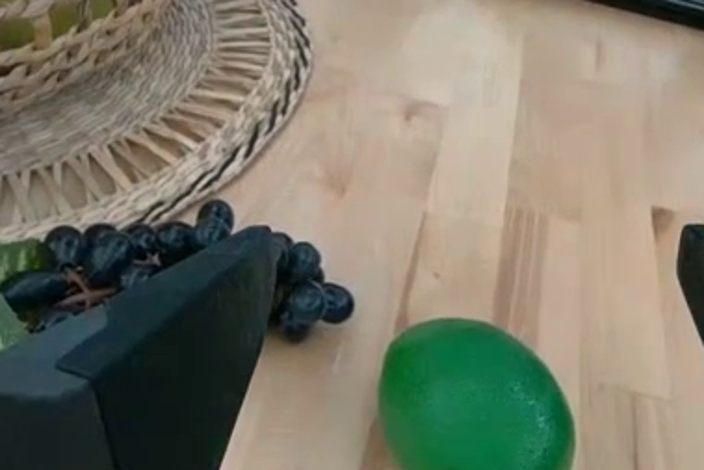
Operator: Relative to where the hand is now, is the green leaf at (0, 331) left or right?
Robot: left
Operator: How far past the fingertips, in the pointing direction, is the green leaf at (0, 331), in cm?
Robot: 7.9
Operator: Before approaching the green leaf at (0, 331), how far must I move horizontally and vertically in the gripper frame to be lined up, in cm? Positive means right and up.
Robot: [-15.9, -7.7]
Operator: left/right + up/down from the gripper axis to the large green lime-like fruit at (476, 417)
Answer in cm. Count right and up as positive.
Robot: [0.9, -10.6]
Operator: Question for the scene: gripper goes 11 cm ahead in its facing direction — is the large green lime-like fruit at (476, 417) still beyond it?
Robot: no
